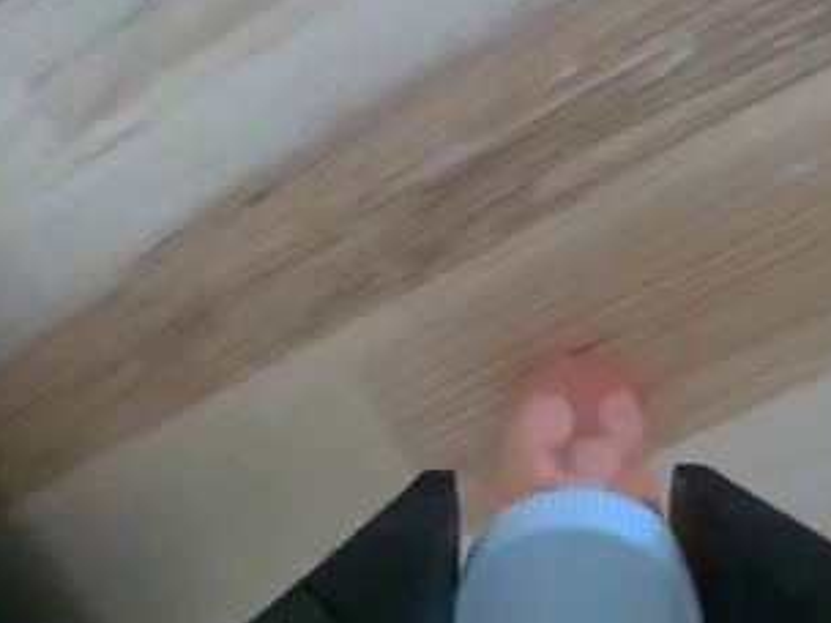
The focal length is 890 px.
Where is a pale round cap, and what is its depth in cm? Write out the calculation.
Position in the image: (580, 597)
Opposite edges: (457, 612), (698, 612)
Apparent size = 698 - 457 = 241 px
Real size: about 2.4 cm
Depth = focal length * real size / apparent size = 890 * 2.4 / 241 = 8.9 cm
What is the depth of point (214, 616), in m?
0.170
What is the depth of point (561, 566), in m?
0.086
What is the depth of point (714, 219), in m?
0.137
